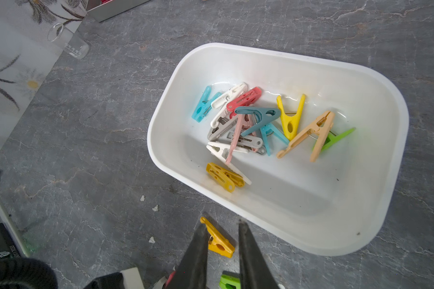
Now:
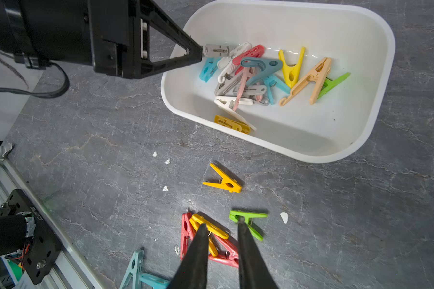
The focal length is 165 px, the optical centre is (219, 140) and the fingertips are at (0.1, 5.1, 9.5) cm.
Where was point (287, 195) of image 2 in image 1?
[285, 264]
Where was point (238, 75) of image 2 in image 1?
[233, 119]
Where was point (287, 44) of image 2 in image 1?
[286, 90]
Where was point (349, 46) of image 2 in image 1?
[355, 102]
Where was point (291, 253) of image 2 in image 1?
out of view
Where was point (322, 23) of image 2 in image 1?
[325, 77]
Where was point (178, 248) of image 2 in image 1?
out of view
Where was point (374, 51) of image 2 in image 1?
[383, 116]
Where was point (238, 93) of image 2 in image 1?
[232, 143]
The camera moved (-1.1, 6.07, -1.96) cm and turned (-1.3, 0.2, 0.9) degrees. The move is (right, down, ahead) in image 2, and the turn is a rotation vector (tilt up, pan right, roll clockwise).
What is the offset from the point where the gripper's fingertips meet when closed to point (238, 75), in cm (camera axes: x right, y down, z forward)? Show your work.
Same point in image 1: (233, 119)
Lens distortion: small, but non-square pixels can throw off triangulation
Estimated depth ~ 24.8 cm
Right of the camera ~ 2.8 cm
Down from the camera ~ -9.2 cm
From the fingertips = (right, down, depth) - fingertips = (2.8, -9.2, 24.8) - (0.1, 5.1, 9.5) = (2.7, -14.3, 15.3) cm
Is that point where the fingertips would close? no
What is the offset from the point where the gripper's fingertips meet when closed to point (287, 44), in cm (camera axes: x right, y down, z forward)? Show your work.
Same point in image 1: (286, 90)
Lens distortion: small, but non-square pixels can throw off triangulation
Estimated depth ~ 23.9 cm
Right of the camera ~ 9.9 cm
Down from the camera ~ -13.0 cm
From the fingertips = (right, down, depth) - fingertips = (9.9, -13.0, 23.9) - (0.1, 5.1, 9.5) = (9.8, -18.1, 14.4) cm
Is that point where the fingertips would close? no
